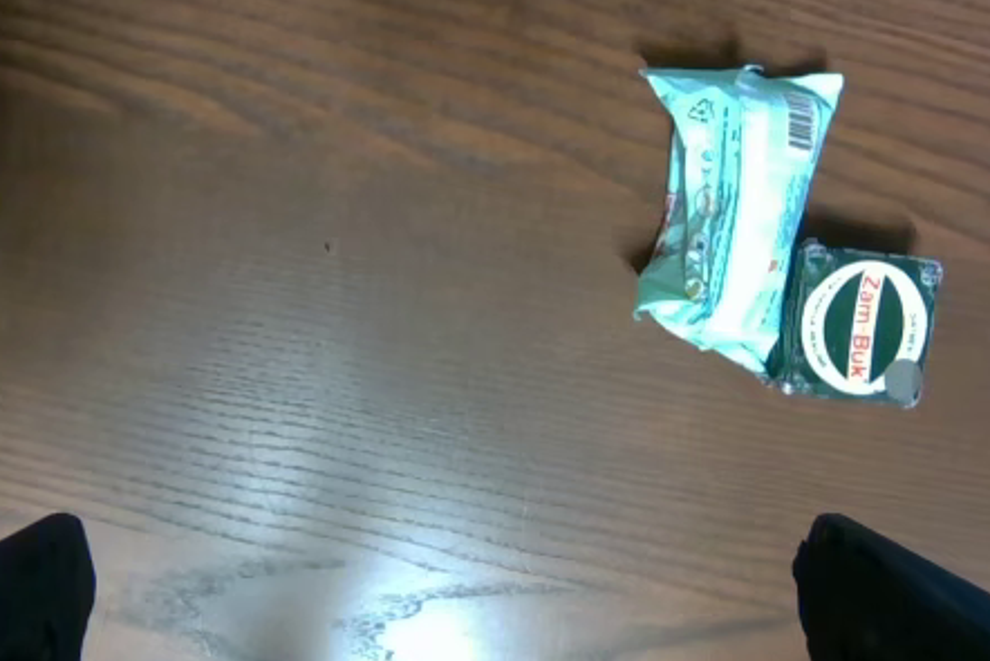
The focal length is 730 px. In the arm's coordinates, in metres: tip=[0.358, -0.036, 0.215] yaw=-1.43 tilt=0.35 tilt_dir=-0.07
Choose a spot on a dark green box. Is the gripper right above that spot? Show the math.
Dark green box: at (858, 323)
Going straight down, the gripper lands at: (397, 321)
Offset right in the picture ~ 0.191 m
Offset up in the picture ~ 0.002 m
Picture right, in the arm's axes = (cos(yaw), sin(yaw)) = (cos(-1.43), sin(-1.43)) = (0.140, -0.990)
Picture up, in the arm's axes = (-sin(yaw), cos(yaw)) = (0.990, 0.140)
Move = offset right * picture right + offset up * picture up = 0.191 * (0.140, -0.990) + 0.002 * (0.990, 0.140) = (0.029, -0.189) m
Target = tip + move = (0.358, -0.036) + (0.029, -0.189) = (0.387, -0.225) m
Length of the move = sqrt(0.029**2 + (-0.189)**2) = 0.191 m
Lined up (within 0.02 m)? 0.191 >= 0.02, so no
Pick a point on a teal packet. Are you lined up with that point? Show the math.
Teal packet: at (749, 119)
Going straight down, the gripper lands at: (397, 321)
Offset right in the picture ~ 0.134 m
Offset up in the picture ~ 0.083 m
Picture right, in the arm's axes = (cos(yaw), sin(yaw)) = (cos(-1.43), sin(-1.43)) = (0.140, -0.990)
Picture up, in the arm's axes = (-sin(yaw), cos(yaw)) = (0.990, 0.140)
Move = offset right * picture right + offset up * picture up = 0.134 * (0.140, -0.990) + 0.083 * (0.990, 0.140) = (0.101, -0.121) m
Target = tip + move = (0.358, -0.036) + (0.101, -0.121) = (0.459, -0.157) m
Length of the move = sqrt(0.101**2 + (-0.121)**2) = 0.158 m
Lined up (within 0.02 m)? 0.158 >= 0.02, so no
